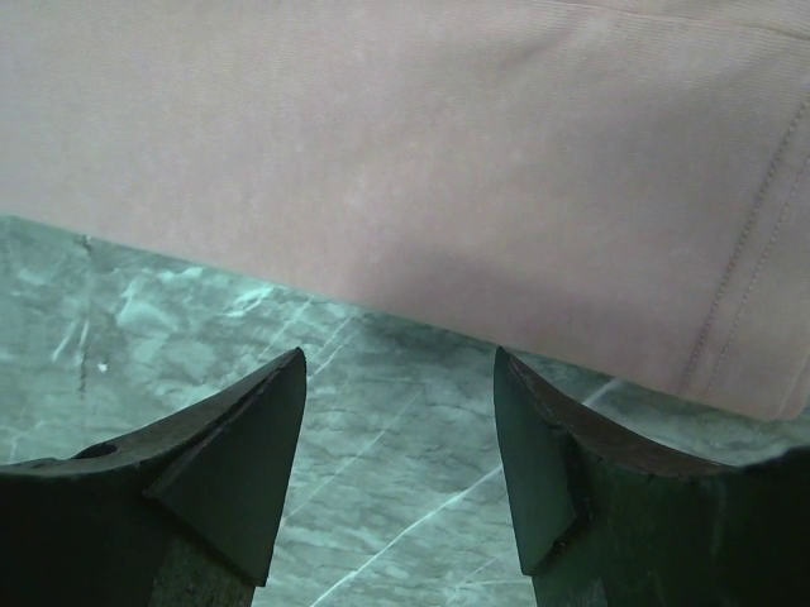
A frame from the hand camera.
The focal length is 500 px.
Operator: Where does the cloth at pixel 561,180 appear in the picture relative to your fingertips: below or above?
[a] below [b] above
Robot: b
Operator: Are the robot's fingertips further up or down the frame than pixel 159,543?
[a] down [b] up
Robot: b
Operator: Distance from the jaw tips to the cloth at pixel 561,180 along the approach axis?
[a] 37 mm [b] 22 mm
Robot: a
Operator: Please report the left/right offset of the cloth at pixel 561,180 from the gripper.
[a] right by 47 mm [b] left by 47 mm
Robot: a
